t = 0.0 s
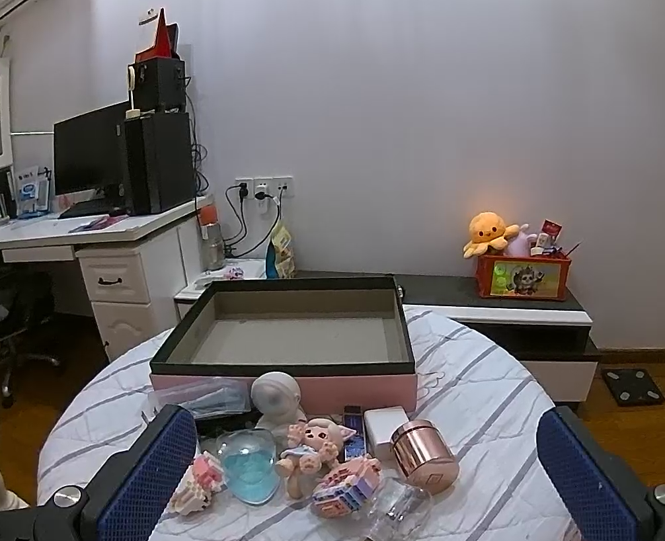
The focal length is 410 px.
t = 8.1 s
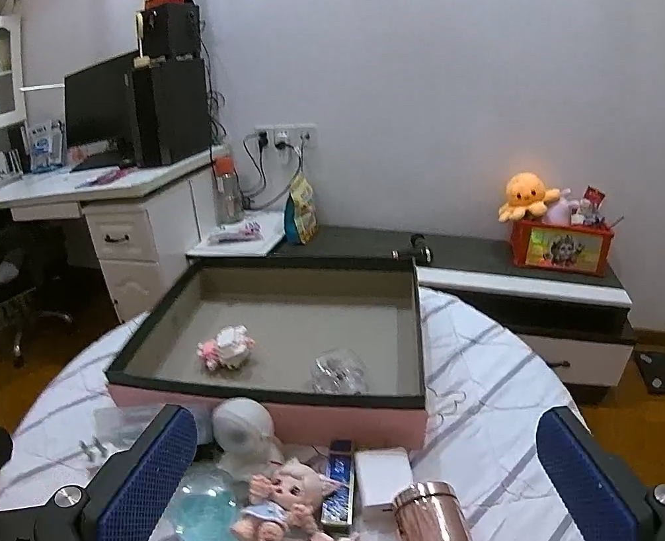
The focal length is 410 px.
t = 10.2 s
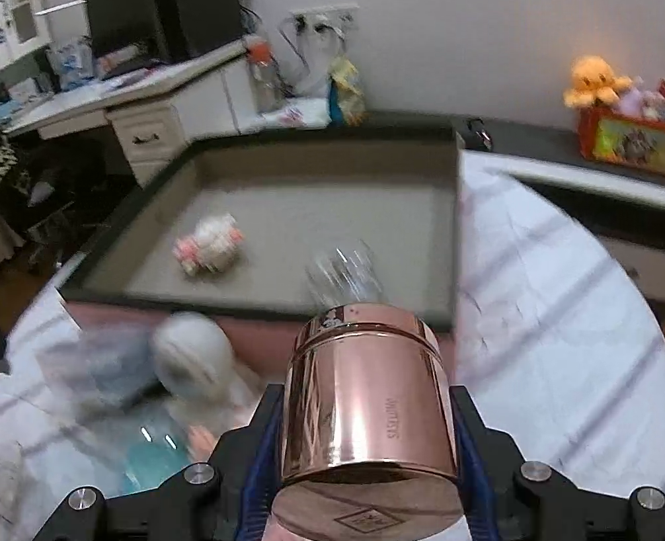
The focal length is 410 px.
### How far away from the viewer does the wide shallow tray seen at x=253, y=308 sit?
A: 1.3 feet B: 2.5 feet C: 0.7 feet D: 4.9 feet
C

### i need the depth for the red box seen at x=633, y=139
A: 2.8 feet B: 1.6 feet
A

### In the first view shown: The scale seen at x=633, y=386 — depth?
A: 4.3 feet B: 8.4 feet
A

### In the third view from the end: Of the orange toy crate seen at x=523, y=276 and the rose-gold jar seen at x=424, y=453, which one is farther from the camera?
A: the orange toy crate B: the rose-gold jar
A

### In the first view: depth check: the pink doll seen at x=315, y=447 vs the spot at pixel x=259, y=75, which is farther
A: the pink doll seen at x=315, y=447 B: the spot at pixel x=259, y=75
B

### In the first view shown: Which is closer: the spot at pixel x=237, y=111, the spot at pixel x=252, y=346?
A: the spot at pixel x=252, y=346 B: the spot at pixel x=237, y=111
A

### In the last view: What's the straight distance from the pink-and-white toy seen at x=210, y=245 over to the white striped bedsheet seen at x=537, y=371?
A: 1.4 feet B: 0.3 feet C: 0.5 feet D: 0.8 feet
D

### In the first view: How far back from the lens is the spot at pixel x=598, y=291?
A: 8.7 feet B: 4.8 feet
B

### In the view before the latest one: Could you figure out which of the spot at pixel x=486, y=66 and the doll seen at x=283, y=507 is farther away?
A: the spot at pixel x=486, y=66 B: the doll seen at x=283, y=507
A

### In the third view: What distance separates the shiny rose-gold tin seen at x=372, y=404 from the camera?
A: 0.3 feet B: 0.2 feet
A

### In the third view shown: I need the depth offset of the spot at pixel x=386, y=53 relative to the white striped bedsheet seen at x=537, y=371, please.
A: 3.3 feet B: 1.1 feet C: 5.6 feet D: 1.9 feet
A

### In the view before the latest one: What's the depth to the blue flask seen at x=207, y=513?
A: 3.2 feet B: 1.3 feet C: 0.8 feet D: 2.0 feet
C

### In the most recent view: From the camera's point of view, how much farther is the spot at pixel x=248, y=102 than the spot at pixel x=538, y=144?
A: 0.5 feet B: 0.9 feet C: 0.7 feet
B

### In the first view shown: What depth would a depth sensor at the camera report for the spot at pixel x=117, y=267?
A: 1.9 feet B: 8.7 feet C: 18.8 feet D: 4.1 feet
D

